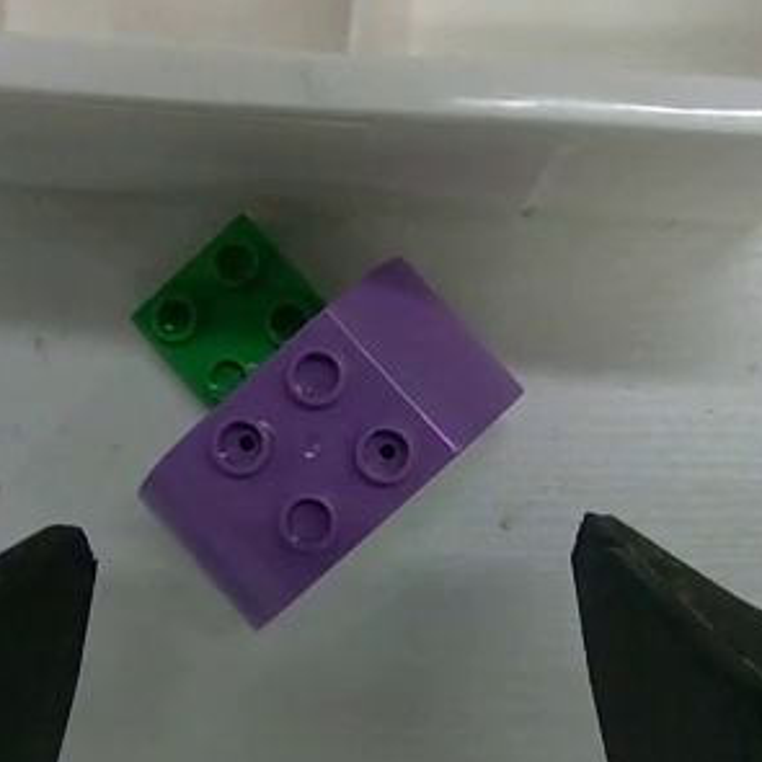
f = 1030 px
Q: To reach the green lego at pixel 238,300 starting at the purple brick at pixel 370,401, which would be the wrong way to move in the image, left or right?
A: right
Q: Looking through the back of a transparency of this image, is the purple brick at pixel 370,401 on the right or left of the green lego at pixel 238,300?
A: left
